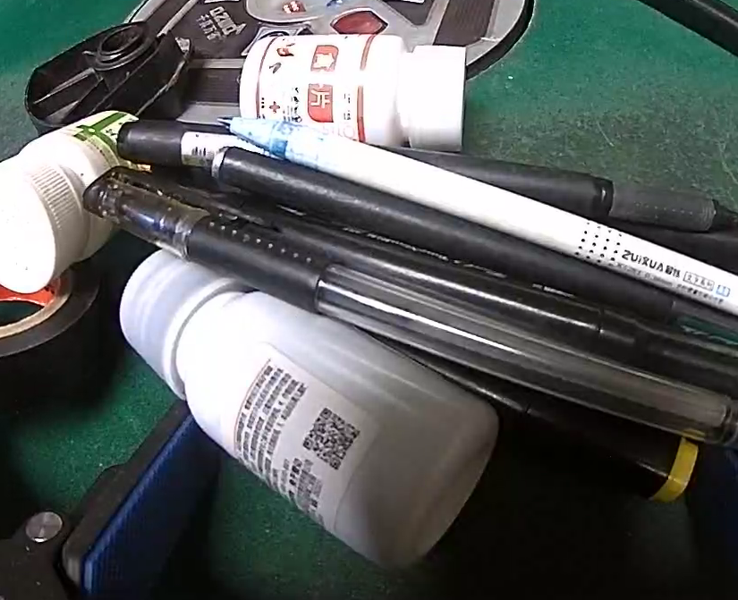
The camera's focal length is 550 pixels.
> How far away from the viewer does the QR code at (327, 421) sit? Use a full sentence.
The distance between the lens and the QR code at (327, 421) is 8.5 cm.
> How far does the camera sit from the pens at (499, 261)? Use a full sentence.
The pens at (499, 261) lies at roughly 10.2 cm from the camera.
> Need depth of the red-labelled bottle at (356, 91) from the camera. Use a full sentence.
The red-labelled bottle at (356, 91) has a depth from the camera of 13.7 cm.
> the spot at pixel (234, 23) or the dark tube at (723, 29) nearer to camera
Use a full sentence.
Of the spot at pixel (234, 23) and the dark tube at (723, 29), the one in front from the camera's view is the dark tube at (723, 29).
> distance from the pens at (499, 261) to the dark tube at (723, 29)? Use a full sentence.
From the pens at (499, 261) to the dark tube at (723, 29) it is 17.5 cm.
